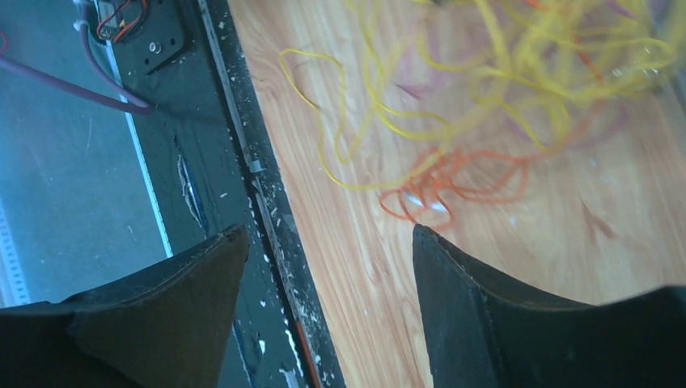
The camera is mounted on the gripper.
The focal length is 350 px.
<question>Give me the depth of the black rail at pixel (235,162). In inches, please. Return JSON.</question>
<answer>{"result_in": 12.3}</answer>
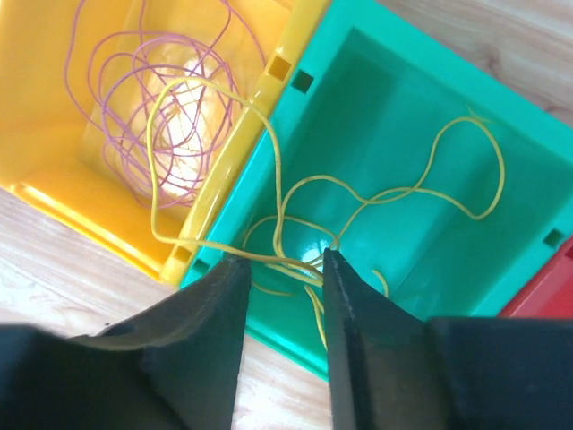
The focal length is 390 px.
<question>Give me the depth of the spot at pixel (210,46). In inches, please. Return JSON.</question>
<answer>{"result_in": 8.4}</answer>
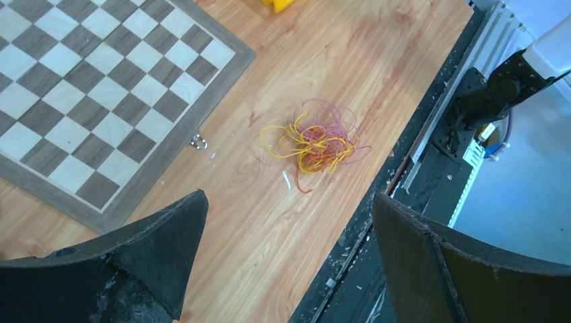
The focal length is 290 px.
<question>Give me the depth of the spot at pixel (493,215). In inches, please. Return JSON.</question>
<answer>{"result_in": 20.7}</answer>
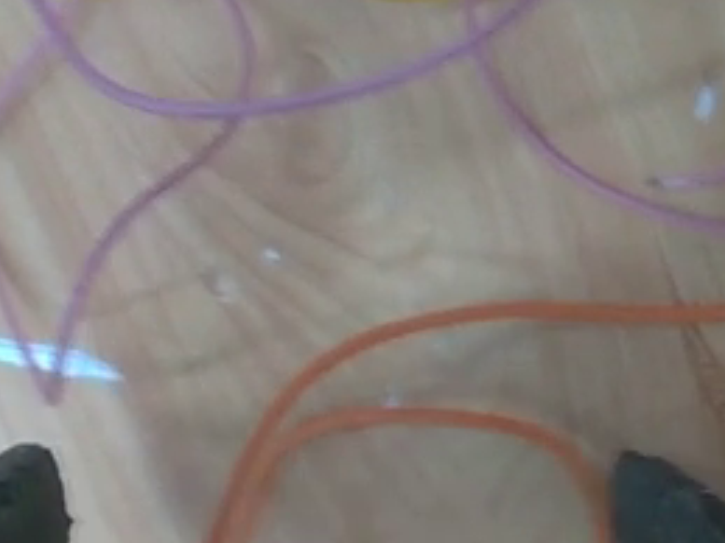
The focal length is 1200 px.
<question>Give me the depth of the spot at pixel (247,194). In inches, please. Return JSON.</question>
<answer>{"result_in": 6.0}</answer>
